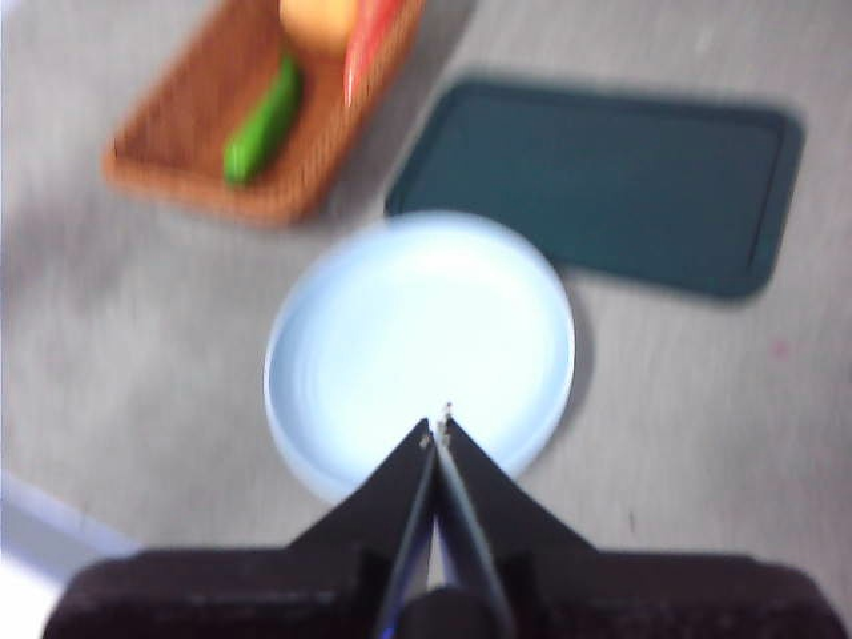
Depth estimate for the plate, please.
41.0 centimeters
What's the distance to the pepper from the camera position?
48.3 centimeters
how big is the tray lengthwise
26.7 centimeters
